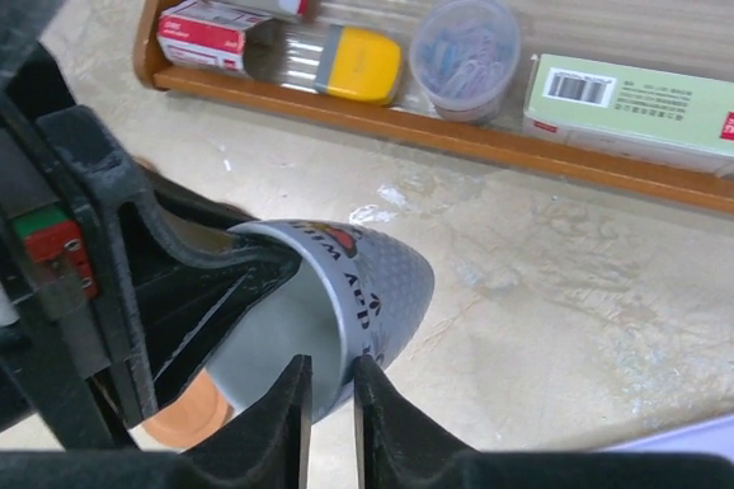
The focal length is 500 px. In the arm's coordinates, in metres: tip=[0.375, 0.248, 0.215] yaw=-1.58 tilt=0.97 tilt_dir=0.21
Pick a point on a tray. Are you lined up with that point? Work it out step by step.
Tray: pixel (586, 28)
Spot straight below the gripper: (421, 345)
Offset right in the picture ~ 0.105 m
Offset up in the picture ~ 0.196 m
Picture right, in the arm's axes = (cos(yaw), sin(yaw)) = (cos(-1.58), sin(-1.58)) = (-0.009, -1.000)
Picture up, in the arm's axes = (-sin(yaw), cos(yaw)) = (1.000, -0.009)
Move = offset right * picture right + offset up * picture up = 0.105 * (-0.009, -1.000) + 0.196 * (1.000, -0.009) = (0.195, -0.107) m
Target = tip + move = (0.375, 0.248) + (0.195, -0.107) = (0.570, 0.141) m
Distance to move = sqrt(0.195**2 + (-0.107)**2) = 0.222 m
Lined up (within 0.02 m)? 0.222 >= 0.02, so no
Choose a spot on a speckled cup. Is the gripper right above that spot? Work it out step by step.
Speckled cup: pixel (357, 297)
Spot straight below the gripper: (421, 345)
Offset right in the picture ~ 0.007 m (measured parallel to the ground, though from here the point appears left of the landing spot)
Offset up in the picture ~ 0.020 m
Picture right, in the arm's axes = (cos(yaw), sin(yaw)) = (cos(-1.58), sin(-1.58)) = (-0.009, -1.000)
Picture up, in the arm's axes = (-sin(yaw), cos(yaw)) = (1.000, -0.009)
Move = offset right * picture right + offset up * picture up = 0.007 * (-0.009, -1.000) + 0.020 * (1.000, -0.009) = (0.020, -0.007) m
Target = tip + move = (0.375, 0.248) + (0.020, -0.007) = (0.395, 0.241) m
Distance to move = sqrt(0.020**2 + (-0.007)**2) = 0.021 m
Lined up (within 0.02 m)? 0.021 >= 0.02, so no
